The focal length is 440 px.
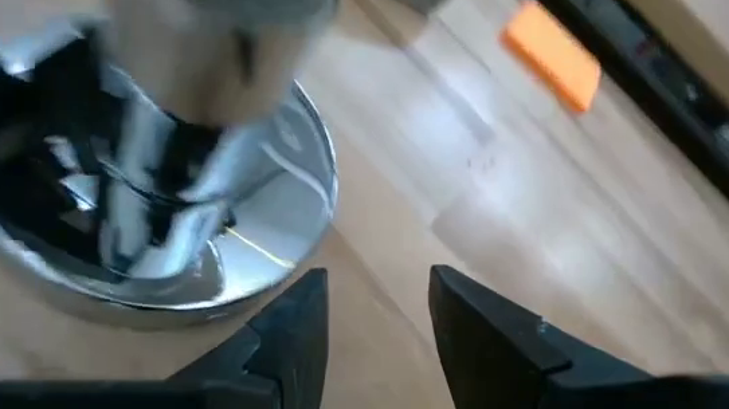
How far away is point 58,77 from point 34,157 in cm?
2.0

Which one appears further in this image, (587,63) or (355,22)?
(587,63)

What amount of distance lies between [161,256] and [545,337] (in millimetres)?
88

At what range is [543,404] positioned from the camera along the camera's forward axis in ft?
0.201

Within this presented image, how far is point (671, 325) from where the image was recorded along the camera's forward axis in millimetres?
216

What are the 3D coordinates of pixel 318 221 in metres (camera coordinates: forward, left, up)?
(0.147, 0.015, -0.006)

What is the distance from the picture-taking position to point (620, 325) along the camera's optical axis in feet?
0.650

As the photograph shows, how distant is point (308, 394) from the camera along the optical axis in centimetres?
7.5

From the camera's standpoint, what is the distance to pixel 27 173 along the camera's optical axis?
9.8 cm

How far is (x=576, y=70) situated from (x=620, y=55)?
7.0 centimetres

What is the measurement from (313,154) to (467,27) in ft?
0.561

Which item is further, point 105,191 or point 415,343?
point 415,343

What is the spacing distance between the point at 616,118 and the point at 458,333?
28.1cm

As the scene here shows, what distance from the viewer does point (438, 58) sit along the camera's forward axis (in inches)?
9.53

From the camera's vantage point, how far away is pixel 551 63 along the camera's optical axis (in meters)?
0.298

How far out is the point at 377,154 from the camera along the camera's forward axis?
181 millimetres

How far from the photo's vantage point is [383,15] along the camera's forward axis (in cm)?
23.8

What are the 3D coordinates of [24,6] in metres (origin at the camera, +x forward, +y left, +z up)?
(0.138, 0.110, 0.065)

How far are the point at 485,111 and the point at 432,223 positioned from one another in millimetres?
91

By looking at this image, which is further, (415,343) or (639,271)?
(639,271)

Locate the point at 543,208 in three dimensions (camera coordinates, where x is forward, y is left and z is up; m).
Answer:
(0.216, -0.086, -0.002)

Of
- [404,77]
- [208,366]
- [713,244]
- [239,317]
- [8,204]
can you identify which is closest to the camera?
[208,366]

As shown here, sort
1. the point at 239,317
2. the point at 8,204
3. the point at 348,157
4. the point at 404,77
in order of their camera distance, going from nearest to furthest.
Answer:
1. the point at 8,204
2. the point at 239,317
3. the point at 348,157
4. the point at 404,77
